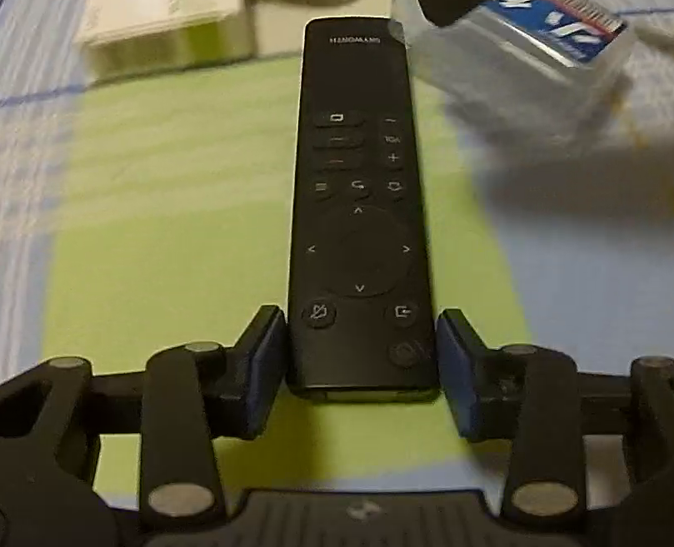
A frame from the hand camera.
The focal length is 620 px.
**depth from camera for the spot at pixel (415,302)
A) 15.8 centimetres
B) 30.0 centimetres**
A)

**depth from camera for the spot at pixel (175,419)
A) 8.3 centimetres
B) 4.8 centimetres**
A)

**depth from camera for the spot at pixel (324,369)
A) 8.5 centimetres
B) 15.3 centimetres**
B)

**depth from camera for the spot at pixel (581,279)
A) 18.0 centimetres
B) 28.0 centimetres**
A)

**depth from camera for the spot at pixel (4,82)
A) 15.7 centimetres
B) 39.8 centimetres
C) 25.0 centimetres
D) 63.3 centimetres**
C)

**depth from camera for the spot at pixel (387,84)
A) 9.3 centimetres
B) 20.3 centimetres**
B)

